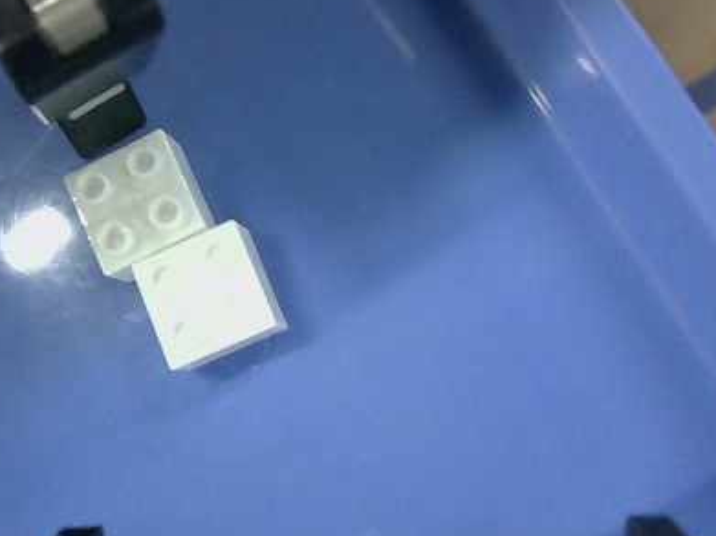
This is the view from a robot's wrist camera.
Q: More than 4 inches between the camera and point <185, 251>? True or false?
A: true
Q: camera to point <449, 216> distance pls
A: 9.6 inches
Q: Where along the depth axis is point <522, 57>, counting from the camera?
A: 9.6 inches
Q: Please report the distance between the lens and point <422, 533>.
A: 9.4 inches
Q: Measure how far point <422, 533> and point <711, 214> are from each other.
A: 4.4 inches
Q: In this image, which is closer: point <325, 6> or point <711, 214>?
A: point <711, 214>
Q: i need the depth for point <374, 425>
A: 9.5 inches
